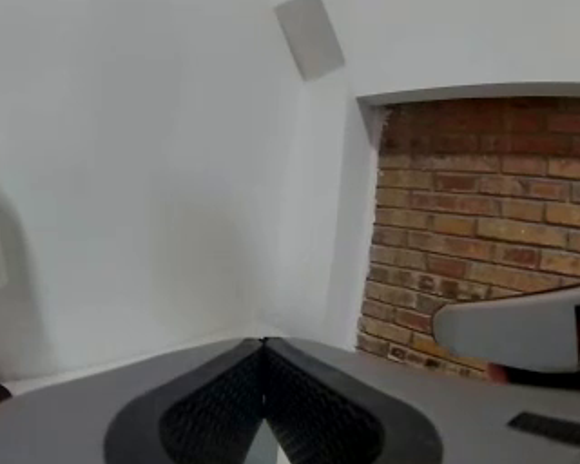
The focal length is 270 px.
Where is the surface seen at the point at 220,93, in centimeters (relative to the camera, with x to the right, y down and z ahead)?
(-15.6, -31.4, 55.5)

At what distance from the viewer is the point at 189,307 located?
1.899 feet

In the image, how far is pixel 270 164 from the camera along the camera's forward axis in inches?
28.32

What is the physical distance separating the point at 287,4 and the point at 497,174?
746 mm

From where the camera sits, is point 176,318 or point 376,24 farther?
point 376,24

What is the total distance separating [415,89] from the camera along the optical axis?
24.69 inches

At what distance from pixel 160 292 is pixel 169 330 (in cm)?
9.4

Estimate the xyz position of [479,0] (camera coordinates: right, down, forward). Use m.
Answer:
(0.510, -0.573, 0.487)

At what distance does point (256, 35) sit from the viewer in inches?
23.90

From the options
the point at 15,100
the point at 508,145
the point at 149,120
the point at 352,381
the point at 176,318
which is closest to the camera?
the point at 352,381

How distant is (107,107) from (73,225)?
0.690 ft

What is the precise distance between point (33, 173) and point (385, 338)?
983 mm

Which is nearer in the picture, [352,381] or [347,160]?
[352,381]

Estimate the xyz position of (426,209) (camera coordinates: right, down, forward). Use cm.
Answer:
(40.9, -6.1, 77.8)

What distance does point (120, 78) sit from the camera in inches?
15.00

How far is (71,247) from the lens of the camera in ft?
1.222

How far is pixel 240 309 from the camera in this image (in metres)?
0.707

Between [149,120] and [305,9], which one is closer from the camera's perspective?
[149,120]

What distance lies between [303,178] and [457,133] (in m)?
0.477

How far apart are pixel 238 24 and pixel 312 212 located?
0.543 meters

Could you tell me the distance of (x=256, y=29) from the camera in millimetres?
604

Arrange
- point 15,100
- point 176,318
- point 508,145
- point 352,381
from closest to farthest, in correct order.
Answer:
point 352,381 → point 15,100 → point 176,318 → point 508,145

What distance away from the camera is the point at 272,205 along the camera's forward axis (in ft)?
2.462
